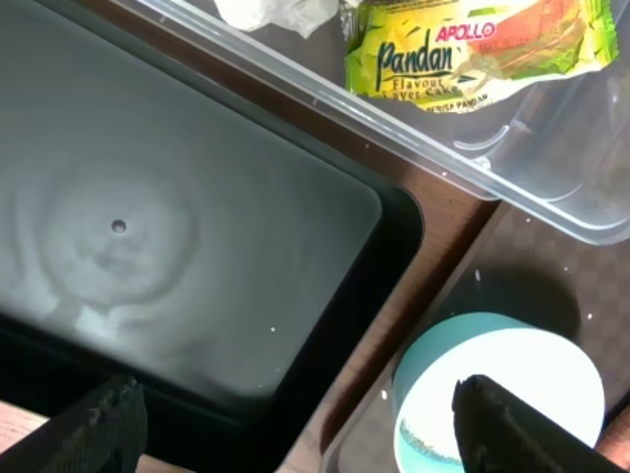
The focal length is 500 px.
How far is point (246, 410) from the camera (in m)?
0.306
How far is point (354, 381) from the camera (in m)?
0.311
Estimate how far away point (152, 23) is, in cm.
23.9
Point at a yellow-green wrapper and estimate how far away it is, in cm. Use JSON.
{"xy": [449, 49], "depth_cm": 24.9}
